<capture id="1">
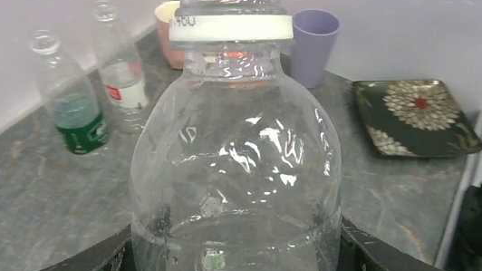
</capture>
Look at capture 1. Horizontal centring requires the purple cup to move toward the left.
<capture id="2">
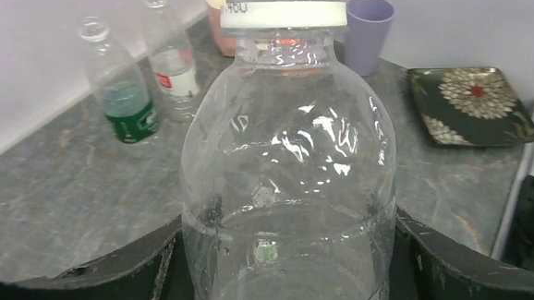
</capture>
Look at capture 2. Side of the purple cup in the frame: right.
